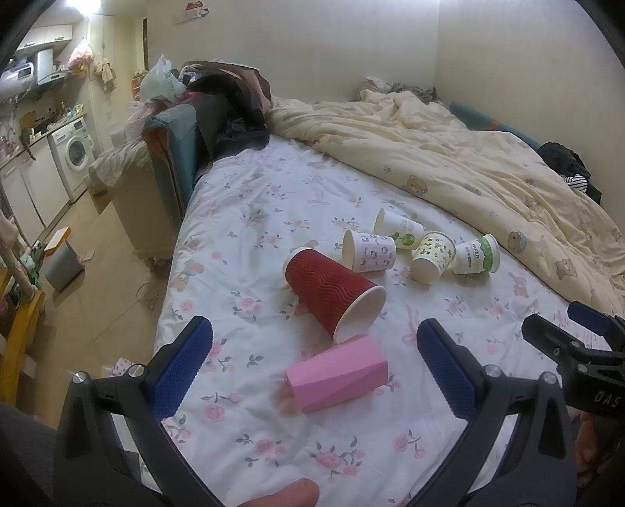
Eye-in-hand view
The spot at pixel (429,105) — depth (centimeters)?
It's about 105.0 cm away.
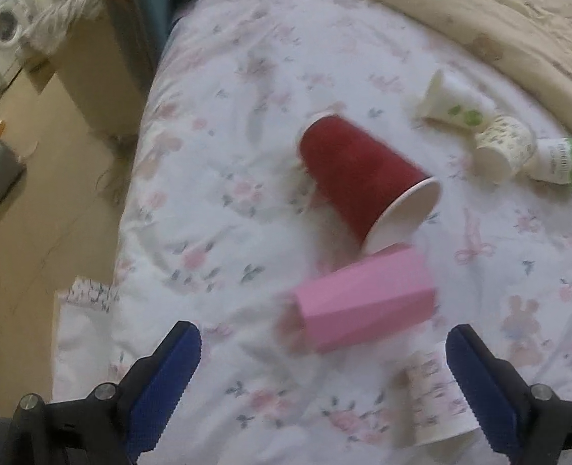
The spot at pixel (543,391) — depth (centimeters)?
It's about 5.4 cm away.
